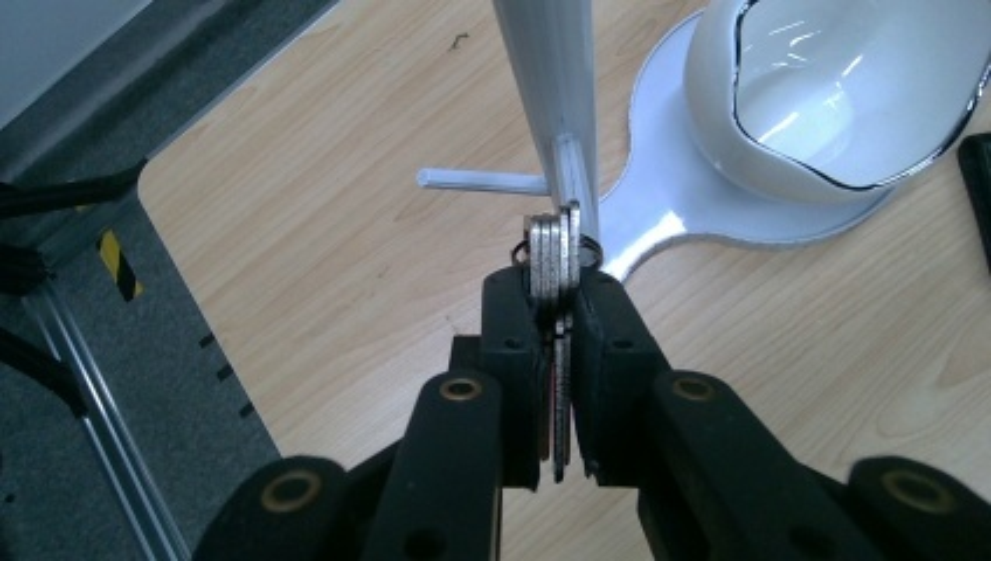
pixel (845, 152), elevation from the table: 19 mm.
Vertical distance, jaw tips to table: 214 mm.
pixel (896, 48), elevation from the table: 42 mm.
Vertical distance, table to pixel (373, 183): 0 mm.
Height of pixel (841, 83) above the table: 19 mm.
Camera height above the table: 326 mm.
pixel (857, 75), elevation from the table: 24 mm.
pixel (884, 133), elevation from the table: 33 mm.
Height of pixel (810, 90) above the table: 17 mm.
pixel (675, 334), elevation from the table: 0 mm.
